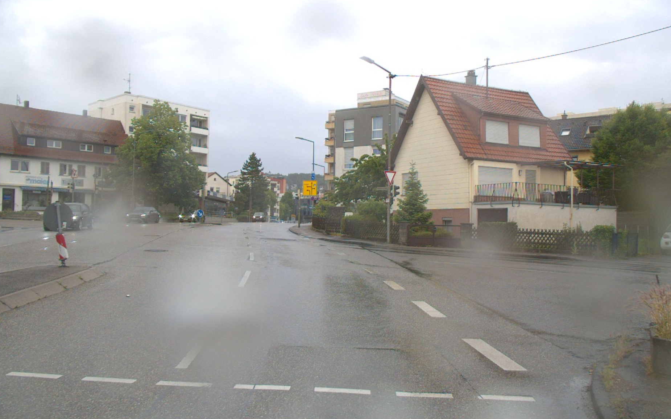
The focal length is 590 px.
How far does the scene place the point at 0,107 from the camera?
7104cm

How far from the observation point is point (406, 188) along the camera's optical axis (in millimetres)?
30444

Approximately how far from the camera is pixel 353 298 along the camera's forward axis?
34.2ft

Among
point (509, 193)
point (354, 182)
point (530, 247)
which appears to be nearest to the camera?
point (530, 247)

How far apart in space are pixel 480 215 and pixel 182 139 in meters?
52.4

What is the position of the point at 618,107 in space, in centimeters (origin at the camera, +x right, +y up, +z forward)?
(1912, 656, 3932)

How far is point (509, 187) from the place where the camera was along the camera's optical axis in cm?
3167

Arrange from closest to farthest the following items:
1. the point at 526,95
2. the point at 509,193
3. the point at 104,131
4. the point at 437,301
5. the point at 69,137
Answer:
the point at 437,301 < the point at 509,193 < the point at 526,95 < the point at 69,137 < the point at 104,131

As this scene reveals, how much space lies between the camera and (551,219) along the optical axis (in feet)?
94.6

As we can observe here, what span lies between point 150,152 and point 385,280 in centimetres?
5948

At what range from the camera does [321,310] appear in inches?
355

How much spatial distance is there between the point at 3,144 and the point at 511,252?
209ft

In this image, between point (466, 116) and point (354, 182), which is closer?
point (466, 116)

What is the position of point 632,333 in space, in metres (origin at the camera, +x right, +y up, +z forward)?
(3.31, -1.32, 6.49)

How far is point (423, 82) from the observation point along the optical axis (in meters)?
33.7

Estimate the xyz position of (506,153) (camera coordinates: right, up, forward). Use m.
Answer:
(9.42, 2.93, 32.05)

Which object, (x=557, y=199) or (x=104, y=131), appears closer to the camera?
(x=557, y=199)

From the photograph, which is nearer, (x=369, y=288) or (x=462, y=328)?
(x=462, y=328)

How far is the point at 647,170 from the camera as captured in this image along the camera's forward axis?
1417 inches

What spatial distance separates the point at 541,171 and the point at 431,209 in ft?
21.2

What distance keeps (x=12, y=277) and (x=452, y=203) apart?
2373 centimetres

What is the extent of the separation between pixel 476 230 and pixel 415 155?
9527 millimetres

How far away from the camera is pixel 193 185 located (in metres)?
72.8
